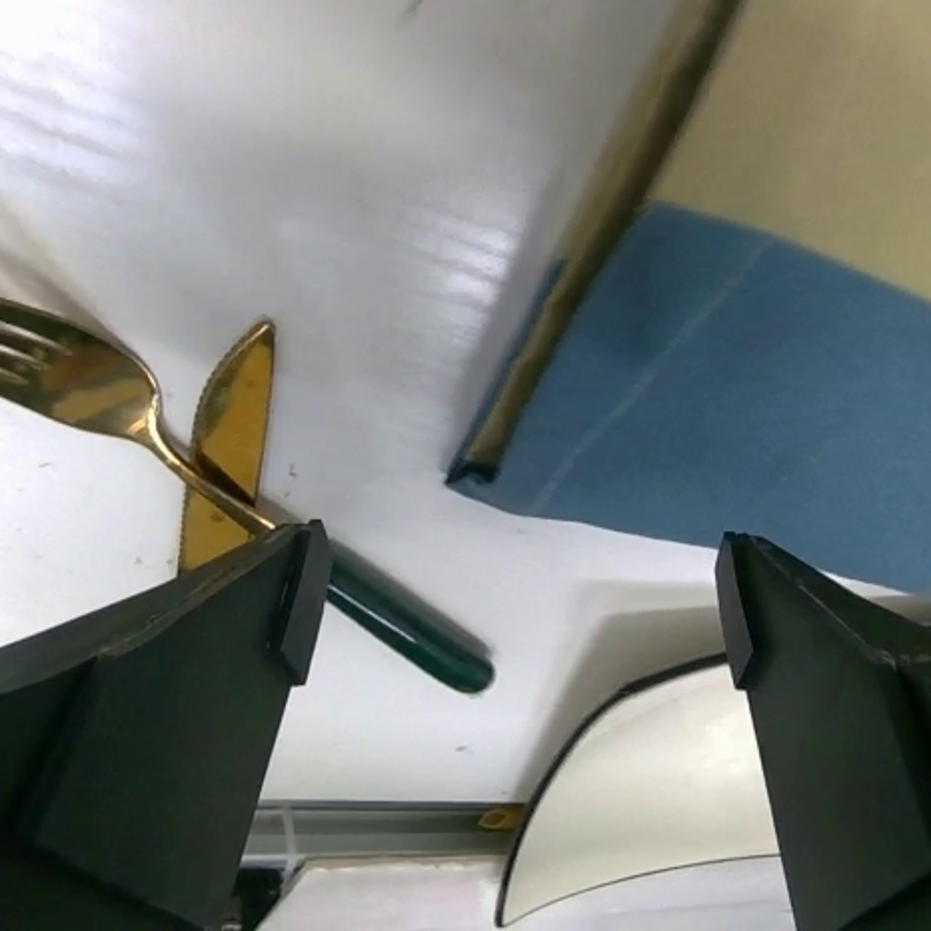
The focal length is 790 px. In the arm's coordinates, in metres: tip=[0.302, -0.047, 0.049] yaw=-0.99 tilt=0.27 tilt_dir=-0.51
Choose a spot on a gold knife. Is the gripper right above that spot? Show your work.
Gold knife: at (232, 416)
Where the gripper would land: (481, 414)
Gap right in the picture ≈ -0.052 m
Gap up in the picture ≈ 0.009 m
Picture right, in the arm's axes = (cos(yaw), sin(yaw)) = (cos(-0.99), sin(-0.99)) = (0.549, -0.836)
Picture up, in the arm's axes = (-sin(yaw), cos(yaw)) = (0.836, 0.549)
Move = gap right * picture right + gap up * picture up = -0.052 * (0.549, -0.836) + 0.009 * (0.836, 0.549) = (-0.021, 0.048) m
Goal = tip + move = (0.302, -0.047) + (-0.021, 0.048) = (0.281, 0.001) m
Distance to move = sqrt((-0.021)^2 + 0.048^2) = 0.052 m
Lined up (within 0.02 m)? 0.052 >= 0.02, so no
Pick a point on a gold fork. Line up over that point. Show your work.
Gold fork: at (26, 356)
Where the gripper would land: (481, 414)
Gap right in the picture ≈ -0.083 m
Gap up in the picture ≈ 0.030 m
Picture right, in the arm's axes = (cos(yaw), sin(yaw)) = (cos(-0.99), sin(-0.99)) = (0.549, -0.836)
Picture up, in the arm's axes = (-sin(yaw), cos(yaw)) = (0.836, 0.549)
Move = gap right * picture right + gap up * picture up = -0.083 * (0.549, -0.836) + 0.030 * (0.836, 0.549) = (-0.020, 0.086) m
Goal = tip + move = (0.302, -0.047) + (-0.020, 0.086) = (0.282, 0.039) m
Distance to move = sqrt((-0.020)^2 + 0.086^2) = 0.088 m
Lined up to begin with (within 0.02 m)? 0.088 >= 0.02, so no
